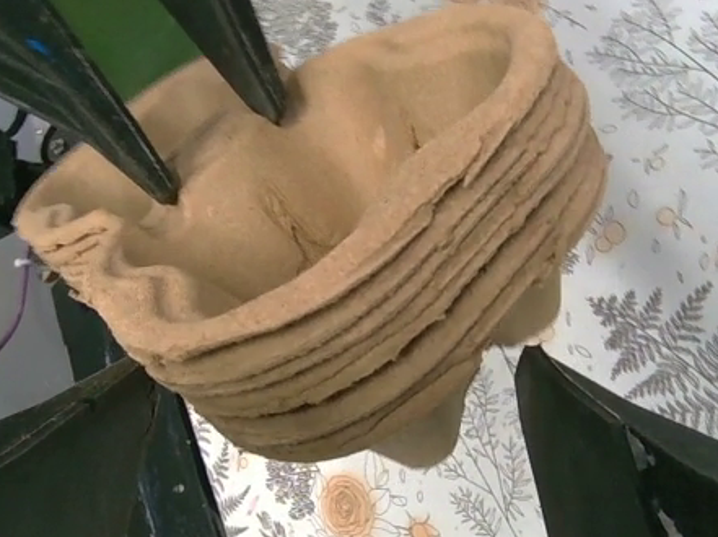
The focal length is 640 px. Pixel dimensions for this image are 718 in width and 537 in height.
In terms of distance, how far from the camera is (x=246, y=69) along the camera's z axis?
16.8cm

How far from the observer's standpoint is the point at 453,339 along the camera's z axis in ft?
0.345

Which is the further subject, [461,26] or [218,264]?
[218,264]

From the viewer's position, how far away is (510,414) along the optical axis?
0.336 meters

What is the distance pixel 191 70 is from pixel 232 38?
0.031 meters

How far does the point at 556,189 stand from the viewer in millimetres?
115

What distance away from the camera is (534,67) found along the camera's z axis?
0.113 meters

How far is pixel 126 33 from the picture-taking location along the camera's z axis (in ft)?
1.497

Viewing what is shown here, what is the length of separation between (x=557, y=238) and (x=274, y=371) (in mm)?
57

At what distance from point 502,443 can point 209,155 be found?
235 mm

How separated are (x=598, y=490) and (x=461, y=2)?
34.1cm

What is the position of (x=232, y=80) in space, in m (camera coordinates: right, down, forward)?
(-0.036, -0.053, 0.180)

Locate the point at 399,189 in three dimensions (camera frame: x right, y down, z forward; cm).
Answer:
(0.6, -1.2, 10.2)

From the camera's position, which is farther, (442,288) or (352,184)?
(352,184)

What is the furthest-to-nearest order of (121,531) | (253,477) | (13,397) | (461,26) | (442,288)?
(13,397), (253,477), (461,26), (121,531), (442,288)

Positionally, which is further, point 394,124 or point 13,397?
point 13,397

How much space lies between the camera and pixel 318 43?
1.464 feet

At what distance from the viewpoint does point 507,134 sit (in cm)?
10.4

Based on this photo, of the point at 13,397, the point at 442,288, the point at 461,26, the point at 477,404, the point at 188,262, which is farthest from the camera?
the point at 13,397

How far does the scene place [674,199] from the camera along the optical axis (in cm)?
30.2

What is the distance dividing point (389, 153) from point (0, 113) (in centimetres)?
70.6

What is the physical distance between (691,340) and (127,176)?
252 millimetres

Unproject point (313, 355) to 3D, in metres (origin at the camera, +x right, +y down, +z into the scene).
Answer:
(-0.007, 0.013, 0.096)
